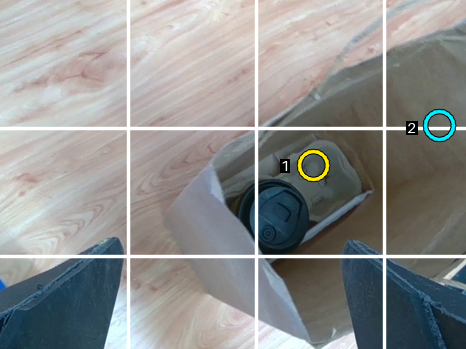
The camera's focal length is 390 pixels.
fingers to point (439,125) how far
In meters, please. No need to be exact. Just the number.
0.32
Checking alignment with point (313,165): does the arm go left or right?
right
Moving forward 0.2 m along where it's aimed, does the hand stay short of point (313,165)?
Yes
